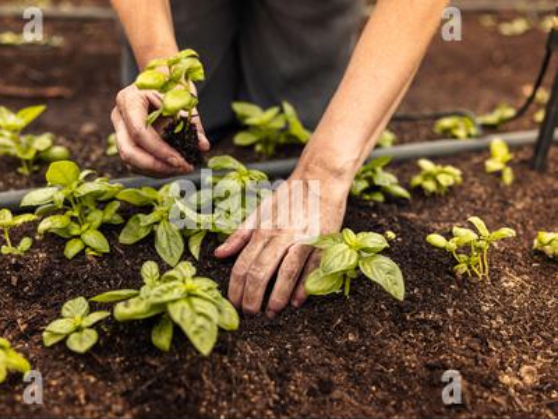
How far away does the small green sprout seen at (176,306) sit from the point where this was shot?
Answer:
35.5 in
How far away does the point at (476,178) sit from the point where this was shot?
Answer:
52.9 in
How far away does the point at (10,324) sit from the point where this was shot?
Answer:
39.4 in
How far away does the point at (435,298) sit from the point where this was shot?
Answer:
41.1 in
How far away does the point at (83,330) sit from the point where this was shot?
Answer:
37.4 in
